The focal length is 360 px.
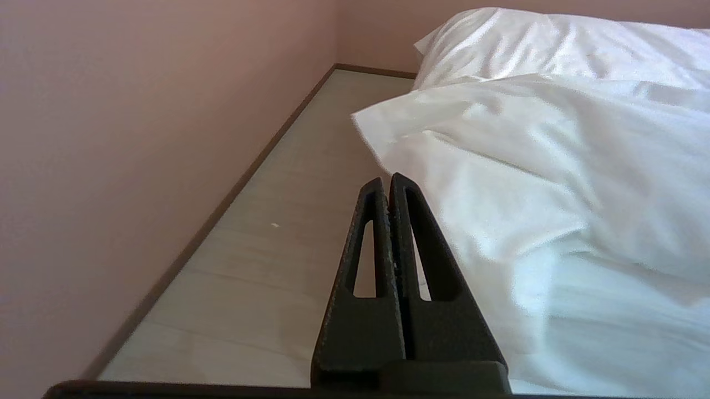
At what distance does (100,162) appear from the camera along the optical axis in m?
0.80

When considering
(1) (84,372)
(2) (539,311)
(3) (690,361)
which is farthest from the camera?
(1) (84,372)

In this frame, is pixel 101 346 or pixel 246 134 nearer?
pixel 101 346

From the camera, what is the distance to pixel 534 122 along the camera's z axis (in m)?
0.50

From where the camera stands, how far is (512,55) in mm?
1038

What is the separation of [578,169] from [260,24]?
4.265ft

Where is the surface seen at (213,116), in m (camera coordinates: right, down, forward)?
(-0.465, -0.292, 1.189)

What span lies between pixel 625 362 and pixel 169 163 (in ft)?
3.61

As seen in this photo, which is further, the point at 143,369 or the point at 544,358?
the point at 143,369

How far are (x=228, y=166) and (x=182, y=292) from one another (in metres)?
0.49

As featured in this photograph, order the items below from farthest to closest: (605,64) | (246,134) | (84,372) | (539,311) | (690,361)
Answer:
(246,134), (605,64), (84,372), (690,361), (539,311)

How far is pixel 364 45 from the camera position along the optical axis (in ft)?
8.05

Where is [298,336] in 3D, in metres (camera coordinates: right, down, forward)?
(-0.157, 0.360, 0.995)

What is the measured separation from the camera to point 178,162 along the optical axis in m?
1.06

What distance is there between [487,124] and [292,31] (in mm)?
1434

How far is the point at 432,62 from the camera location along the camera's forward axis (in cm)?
123.2

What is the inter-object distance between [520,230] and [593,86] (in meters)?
0.30

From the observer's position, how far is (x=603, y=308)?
486mm

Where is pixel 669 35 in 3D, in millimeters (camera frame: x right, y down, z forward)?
(1213, -656, 1394)

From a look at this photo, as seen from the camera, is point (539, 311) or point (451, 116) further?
point (451, 116)

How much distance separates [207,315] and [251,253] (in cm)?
25.0

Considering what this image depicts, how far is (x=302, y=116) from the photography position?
1.96 m

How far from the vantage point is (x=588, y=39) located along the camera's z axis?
1.26 metres
